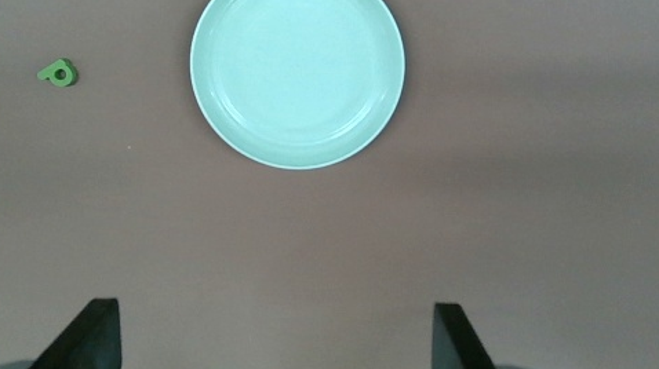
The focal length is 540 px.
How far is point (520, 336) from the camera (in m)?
0.602
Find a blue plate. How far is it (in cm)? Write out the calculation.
Pixel: (299, 55)
Endpoints: (190, 64), (403, 64)
Apparent size = 403 - 190 = 213 px
Real size ≈ 19.6 cm
Depth = focal length · real size / apparent size = 540 · 19.6 / 213 = 49.7 cm
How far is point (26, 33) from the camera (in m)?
0.510
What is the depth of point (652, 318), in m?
0.592
